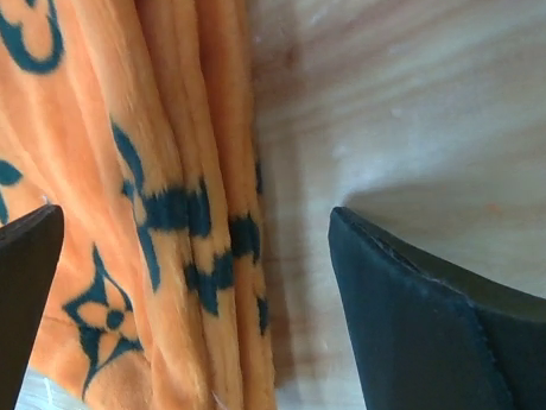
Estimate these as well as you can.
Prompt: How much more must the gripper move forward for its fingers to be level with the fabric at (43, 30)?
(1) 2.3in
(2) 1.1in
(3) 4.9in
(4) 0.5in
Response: 1

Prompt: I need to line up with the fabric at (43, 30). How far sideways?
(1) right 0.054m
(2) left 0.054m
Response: 2

